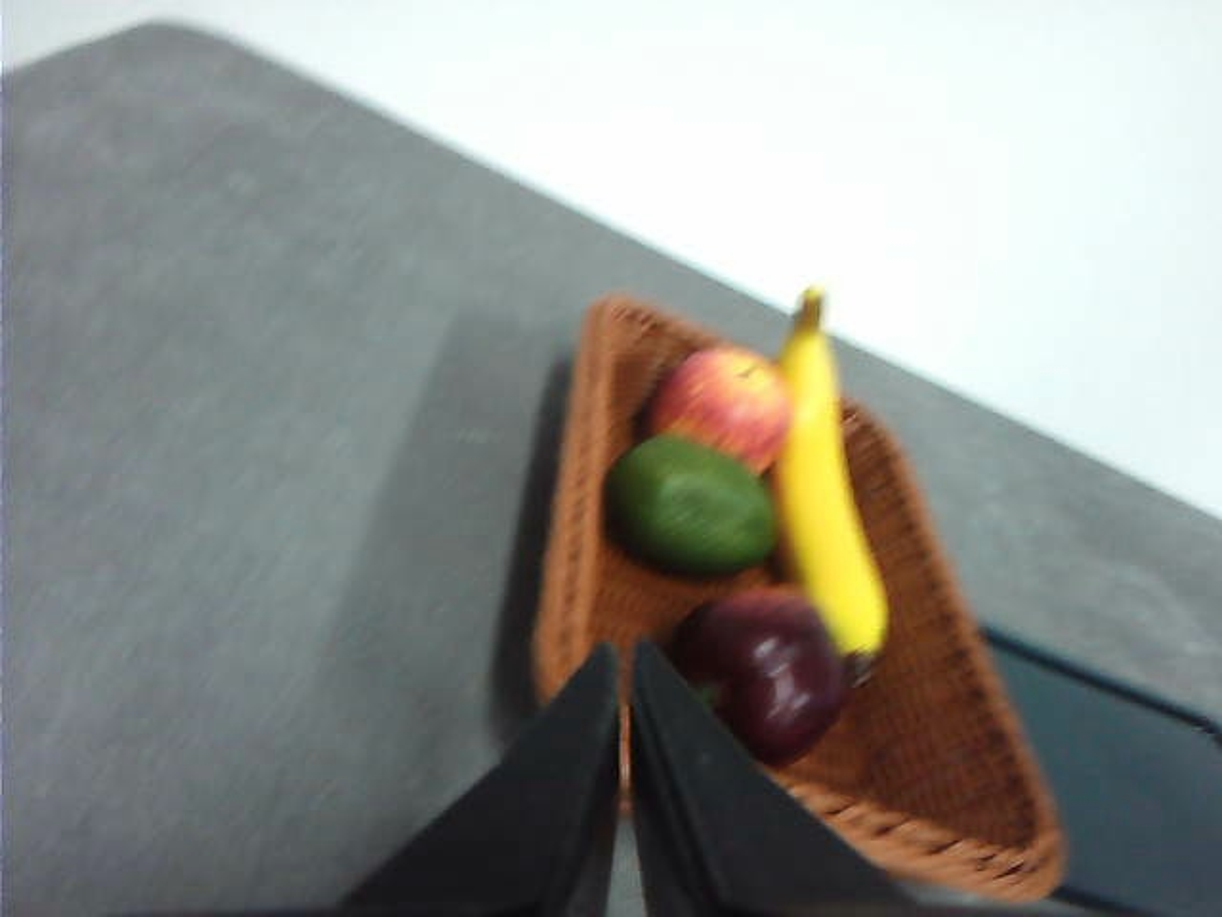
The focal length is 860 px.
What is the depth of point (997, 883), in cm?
27.0
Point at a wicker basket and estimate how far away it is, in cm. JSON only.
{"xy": [955, 805], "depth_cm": 32.2}
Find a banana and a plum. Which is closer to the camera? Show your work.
Banana: pixel (825, 488), depth ≈ 42.9 cm
Plum: pixel (768, 669), depth ≈ 29.5 cm
Depths: 29.5 < 42.9
Answer: plum
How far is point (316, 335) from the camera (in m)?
0.43
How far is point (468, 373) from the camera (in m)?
0.46
